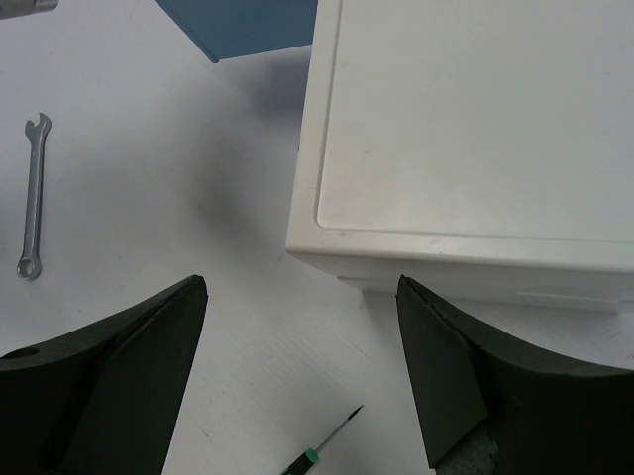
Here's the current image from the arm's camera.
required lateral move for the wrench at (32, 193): Left
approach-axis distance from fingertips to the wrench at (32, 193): 21cm
